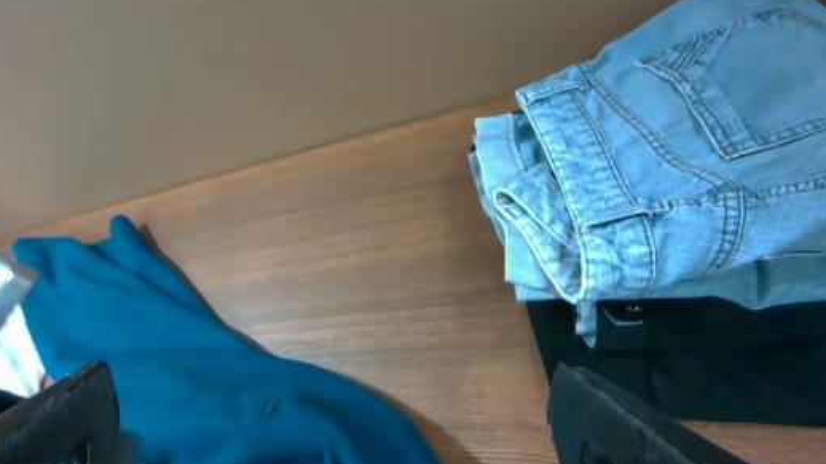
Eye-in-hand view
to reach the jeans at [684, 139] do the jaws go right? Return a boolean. True
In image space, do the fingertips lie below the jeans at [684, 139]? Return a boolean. True.
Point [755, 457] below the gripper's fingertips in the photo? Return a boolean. True.
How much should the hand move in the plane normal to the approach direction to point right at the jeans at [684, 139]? 233 mm to the right and 37 mm down.
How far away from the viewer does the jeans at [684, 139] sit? 353 mm.
